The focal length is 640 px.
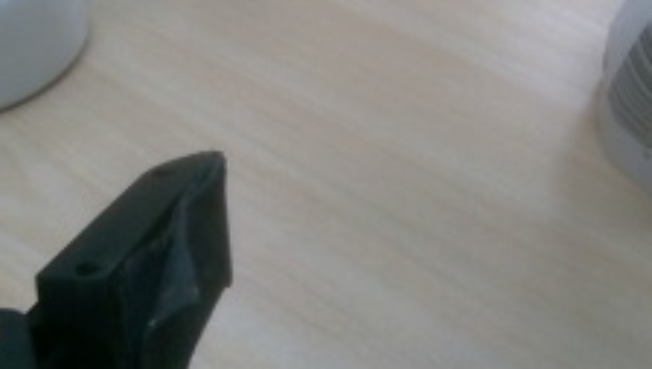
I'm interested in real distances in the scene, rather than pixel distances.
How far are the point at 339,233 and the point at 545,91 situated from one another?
0.097m

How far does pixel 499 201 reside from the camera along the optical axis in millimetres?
186

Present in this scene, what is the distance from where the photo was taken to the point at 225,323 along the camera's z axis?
160mm

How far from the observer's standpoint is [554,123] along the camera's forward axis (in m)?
0.207

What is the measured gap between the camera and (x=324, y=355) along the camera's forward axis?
155 millimetres

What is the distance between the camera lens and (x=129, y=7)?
9.41 inches

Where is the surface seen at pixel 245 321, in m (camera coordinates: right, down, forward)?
(-0.019, 0.033, 0.161)

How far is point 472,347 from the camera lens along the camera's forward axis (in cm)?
15.6

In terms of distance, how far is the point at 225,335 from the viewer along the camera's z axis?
15.8 cm

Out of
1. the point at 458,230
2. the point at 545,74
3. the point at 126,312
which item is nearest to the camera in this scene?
the point at 126,312

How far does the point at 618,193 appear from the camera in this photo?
190mm

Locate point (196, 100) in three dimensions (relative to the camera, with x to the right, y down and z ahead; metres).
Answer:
(-0.041, -0.028, 0.210)

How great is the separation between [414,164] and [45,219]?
105mm

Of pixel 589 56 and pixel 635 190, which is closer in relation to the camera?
pixel 635 190

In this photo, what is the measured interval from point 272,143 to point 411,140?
0.144 feet

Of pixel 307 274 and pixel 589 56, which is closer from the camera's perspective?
pixel 307 274

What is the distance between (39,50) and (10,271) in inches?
2.76

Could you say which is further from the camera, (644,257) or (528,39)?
(528,39)

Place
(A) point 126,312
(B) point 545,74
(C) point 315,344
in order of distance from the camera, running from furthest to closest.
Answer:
(B) point 545,74
(C) point 315,344
(A) point 126,312

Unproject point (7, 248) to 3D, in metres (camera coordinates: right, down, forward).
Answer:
(-0.081, 0.016, 0.173)

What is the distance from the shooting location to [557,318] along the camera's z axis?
161 millimetres

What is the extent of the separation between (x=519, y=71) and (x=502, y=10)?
0.037 metres

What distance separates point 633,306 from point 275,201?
102 millimetres
